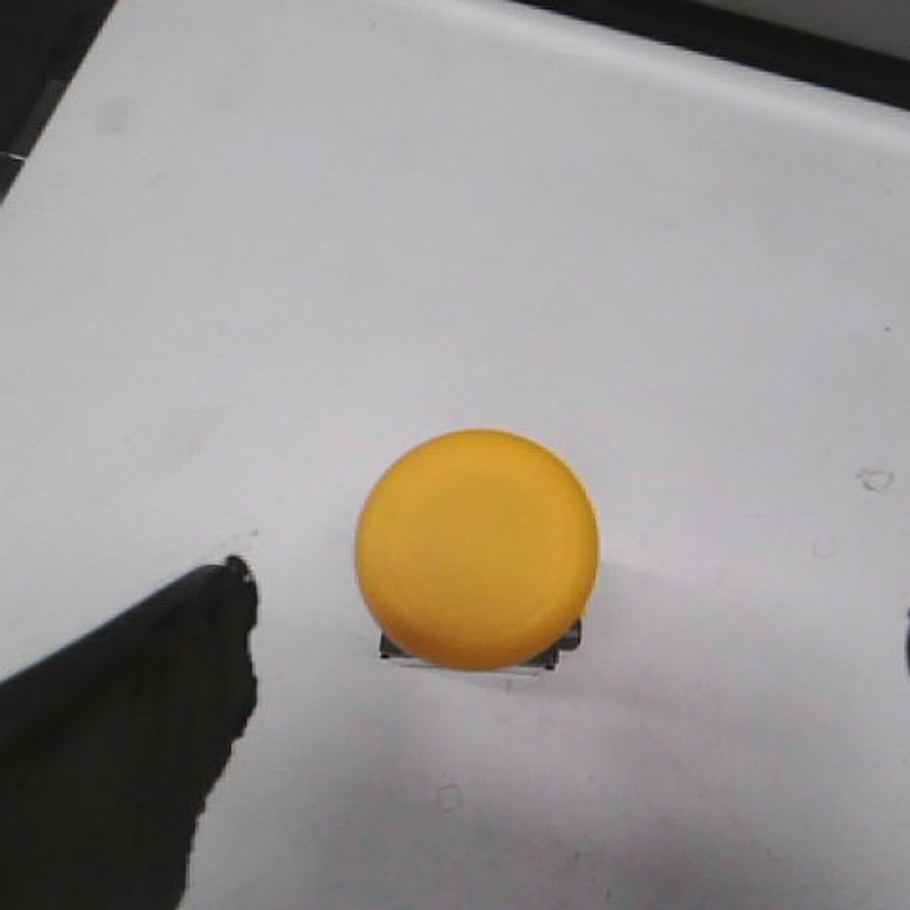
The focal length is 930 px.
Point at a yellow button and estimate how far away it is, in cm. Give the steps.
Location: (474, 539)
Opposite edges: (357, 550), (598, 550)
Apparent size = 598 − 357 = 241 px
Physical size ≈ 3.8 cm
Distance from the camera = focal length × physical size ÷ apparent size = 930 × 3.8 ÷ 241 = 14.7 cm
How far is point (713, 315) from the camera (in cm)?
25.0
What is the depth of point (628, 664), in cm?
21.6
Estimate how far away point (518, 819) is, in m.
0.202
